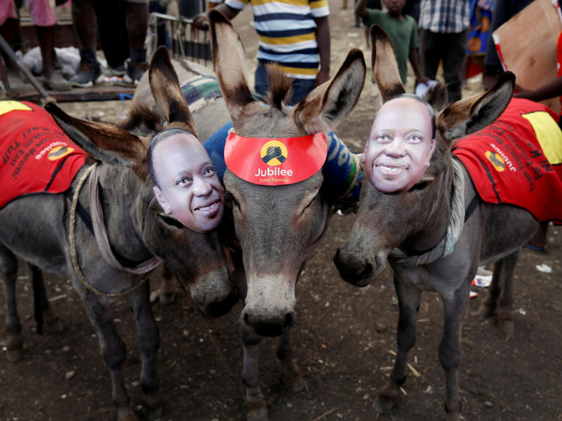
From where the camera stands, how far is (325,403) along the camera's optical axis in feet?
11.9

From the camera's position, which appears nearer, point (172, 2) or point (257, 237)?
point (257, 237)

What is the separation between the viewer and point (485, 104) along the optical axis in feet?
7.65

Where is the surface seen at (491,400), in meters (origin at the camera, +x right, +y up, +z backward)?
(1.66, -1.51, -3.65)

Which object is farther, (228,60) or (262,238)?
(228,60)

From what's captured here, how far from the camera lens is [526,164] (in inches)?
133

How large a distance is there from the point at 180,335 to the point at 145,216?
2.19 metres

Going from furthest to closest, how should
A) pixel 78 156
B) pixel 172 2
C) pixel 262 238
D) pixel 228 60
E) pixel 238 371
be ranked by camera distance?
pixel 172 2
pixel 238 371
pixel 78 156
pixel 228 60
pixel 262 238

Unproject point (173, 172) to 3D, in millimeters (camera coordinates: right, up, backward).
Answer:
(-529, 187, -2248)

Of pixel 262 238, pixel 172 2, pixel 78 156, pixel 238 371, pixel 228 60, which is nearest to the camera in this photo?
pixel 262 238

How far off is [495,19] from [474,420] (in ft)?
15.3

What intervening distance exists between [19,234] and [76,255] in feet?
2.51

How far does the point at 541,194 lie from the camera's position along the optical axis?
342 cm

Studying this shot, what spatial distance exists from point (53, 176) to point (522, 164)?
335 cm

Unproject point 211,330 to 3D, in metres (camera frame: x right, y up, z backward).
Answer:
(-0.67, -1.16, -4.39)

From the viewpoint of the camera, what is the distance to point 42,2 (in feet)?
18.0

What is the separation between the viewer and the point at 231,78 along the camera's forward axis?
255 cm

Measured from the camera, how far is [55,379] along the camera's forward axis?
3857 mm

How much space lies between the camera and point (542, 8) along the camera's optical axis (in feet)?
14.0

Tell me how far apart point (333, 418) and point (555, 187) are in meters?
2.41

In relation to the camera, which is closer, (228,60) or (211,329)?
(228,60)

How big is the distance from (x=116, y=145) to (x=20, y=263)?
4.00 meters

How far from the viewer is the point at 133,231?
2.78 metres
